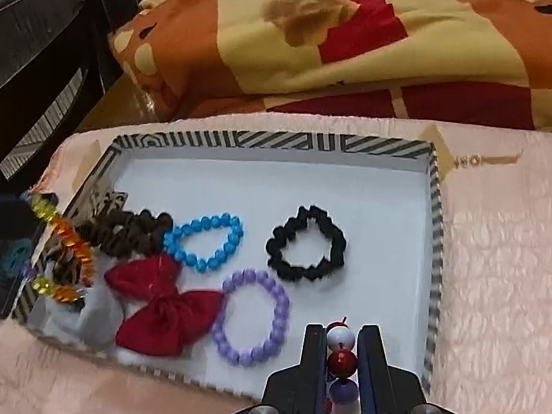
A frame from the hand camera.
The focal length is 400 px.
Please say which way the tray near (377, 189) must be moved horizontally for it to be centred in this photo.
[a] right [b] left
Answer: [b]
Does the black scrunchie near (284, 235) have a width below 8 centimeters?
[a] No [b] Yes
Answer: [b]
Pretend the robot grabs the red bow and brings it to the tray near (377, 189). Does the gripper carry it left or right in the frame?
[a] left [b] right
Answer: [b]
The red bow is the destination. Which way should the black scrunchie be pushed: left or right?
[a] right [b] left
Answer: [b]
